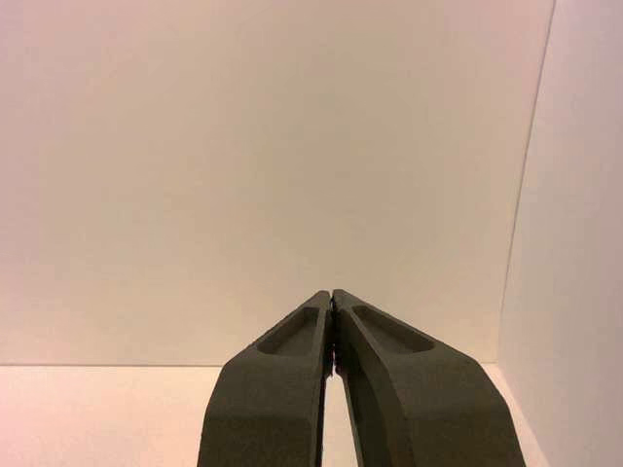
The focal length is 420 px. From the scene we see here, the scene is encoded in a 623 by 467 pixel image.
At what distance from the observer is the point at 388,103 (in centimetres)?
51.9

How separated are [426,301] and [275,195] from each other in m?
0.274

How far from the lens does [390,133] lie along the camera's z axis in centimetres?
53.2

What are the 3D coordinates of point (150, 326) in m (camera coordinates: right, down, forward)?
(-0.256, 0.148, 0.656)

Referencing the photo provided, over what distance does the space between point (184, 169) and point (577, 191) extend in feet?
1.570

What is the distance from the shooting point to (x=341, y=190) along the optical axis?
22.09 inches

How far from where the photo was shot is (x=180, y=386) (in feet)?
2.114

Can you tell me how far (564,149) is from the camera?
0.472 m

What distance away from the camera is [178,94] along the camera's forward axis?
0.524 metres

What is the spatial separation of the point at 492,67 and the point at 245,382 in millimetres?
536

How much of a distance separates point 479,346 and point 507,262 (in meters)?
0.147

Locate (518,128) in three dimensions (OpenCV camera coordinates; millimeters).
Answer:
(264, -134, 527)

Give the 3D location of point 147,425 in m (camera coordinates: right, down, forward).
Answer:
(-0.231, 0.271, 0.579)

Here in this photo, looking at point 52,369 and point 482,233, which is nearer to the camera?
point 482,233

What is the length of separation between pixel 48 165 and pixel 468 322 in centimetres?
64.8

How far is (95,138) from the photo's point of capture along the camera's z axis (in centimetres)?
54.9

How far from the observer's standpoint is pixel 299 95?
0.518 metres

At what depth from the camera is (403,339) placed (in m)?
0.096

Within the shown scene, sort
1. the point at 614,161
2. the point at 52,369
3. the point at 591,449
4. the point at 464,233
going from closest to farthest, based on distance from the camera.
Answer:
the point at 614,161 → the point at 591,449 → the point at 464,233 → the point at 52,369

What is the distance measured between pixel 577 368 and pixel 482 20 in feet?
1.369

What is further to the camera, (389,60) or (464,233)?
(464,233)

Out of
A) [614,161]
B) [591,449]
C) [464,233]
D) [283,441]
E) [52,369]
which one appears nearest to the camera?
[283,441]

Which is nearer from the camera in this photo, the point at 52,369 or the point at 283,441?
the point at 283,441
